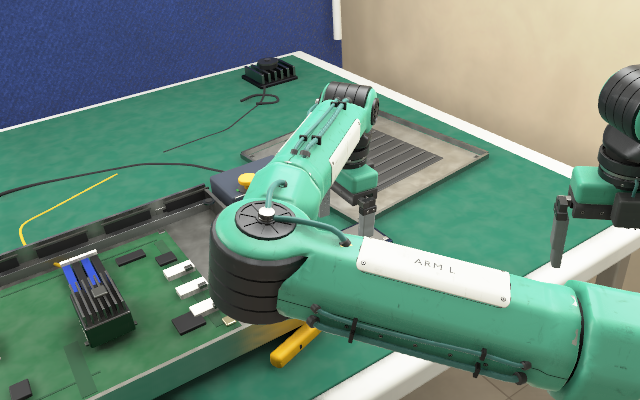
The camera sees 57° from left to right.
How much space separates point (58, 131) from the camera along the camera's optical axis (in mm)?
1906

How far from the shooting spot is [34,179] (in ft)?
5.367

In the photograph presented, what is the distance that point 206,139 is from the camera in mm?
1789

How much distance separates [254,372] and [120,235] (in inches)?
20.54

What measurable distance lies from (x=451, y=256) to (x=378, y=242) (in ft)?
2.366

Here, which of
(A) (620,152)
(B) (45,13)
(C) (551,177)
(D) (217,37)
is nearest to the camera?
(A) (620,152)

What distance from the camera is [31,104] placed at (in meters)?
2.082

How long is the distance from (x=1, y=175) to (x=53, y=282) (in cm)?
61.1

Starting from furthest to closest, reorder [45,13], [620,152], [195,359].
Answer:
[45,13], [195,359], [620,152]

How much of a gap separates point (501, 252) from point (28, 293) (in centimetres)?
96.8

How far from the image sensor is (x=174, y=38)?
7.453 ft

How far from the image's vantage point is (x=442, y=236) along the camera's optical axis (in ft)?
4.259

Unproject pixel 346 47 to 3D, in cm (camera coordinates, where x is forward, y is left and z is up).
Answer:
(296.9, -13.2, 76.0)

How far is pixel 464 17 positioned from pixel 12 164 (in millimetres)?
1640

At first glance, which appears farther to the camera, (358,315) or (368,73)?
(368,73)

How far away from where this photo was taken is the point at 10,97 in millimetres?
2035

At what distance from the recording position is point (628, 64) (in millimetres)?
1776

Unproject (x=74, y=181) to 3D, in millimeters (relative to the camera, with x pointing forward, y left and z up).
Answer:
(1612, 665, 50)

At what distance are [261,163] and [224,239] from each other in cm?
93.5

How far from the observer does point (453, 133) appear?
1725mm

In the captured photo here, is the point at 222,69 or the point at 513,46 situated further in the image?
the point at 222,69

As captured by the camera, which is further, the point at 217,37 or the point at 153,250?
the point at 217,37

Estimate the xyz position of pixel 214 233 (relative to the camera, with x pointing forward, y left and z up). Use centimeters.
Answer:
(54.6, 9.7, -3.1)
